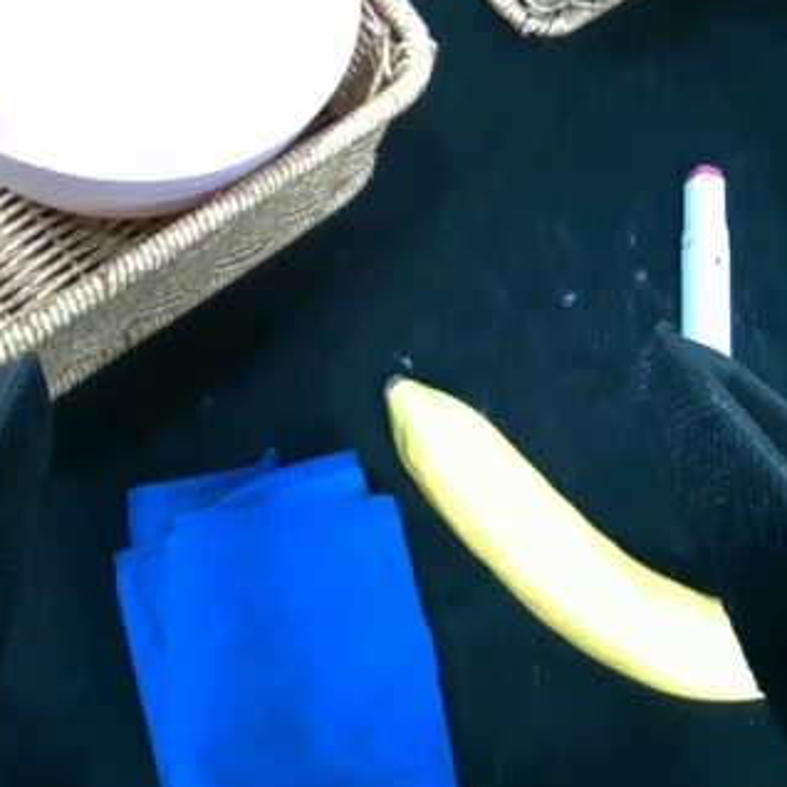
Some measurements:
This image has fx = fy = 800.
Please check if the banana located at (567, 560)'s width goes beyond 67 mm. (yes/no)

No

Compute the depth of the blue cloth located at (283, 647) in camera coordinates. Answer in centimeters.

23.3

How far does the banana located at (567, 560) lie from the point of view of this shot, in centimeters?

26.6

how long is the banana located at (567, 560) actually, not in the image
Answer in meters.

0.151

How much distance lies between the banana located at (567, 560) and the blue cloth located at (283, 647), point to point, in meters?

0.103

